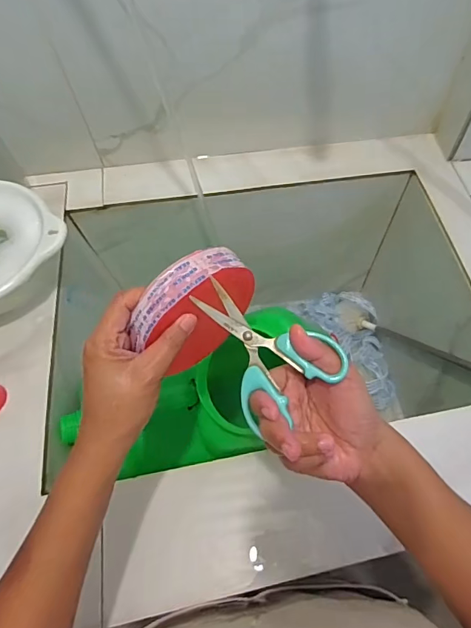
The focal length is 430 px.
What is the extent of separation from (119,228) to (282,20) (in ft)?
1.34

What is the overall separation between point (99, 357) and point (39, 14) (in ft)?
1.53

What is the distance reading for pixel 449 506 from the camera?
32.3 cm

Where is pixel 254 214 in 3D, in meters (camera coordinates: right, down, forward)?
(0.050, -0.225, 0.927)

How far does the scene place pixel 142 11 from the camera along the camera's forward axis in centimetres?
53.3

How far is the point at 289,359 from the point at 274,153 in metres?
0.53

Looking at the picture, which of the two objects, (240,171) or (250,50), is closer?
(250,50)

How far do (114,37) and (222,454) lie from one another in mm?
550

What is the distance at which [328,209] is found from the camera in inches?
35.92

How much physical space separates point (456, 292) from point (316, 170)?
1.015 feet

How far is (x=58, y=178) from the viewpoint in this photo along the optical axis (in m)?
0.74

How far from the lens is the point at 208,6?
0.53 meters

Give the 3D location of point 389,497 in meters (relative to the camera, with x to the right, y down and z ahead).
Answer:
(0.117, 0.133, 0.323)

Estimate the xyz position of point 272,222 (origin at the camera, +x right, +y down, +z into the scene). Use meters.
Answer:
(0.090, -0.212, 0.942)

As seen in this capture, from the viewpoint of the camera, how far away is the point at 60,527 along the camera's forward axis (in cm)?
33.2

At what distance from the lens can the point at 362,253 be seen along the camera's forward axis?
3.121ft

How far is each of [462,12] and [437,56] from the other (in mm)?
62

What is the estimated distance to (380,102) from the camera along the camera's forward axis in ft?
2.12

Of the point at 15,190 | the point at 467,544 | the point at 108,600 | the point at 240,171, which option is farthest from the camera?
the point at 240,171

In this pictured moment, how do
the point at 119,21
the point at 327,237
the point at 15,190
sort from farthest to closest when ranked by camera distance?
the point at 327,237
the point at 15,190
the point at 119,21

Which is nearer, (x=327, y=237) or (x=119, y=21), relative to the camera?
(x=119, y=21)

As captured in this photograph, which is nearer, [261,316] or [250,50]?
[261,316]

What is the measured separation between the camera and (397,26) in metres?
0.55
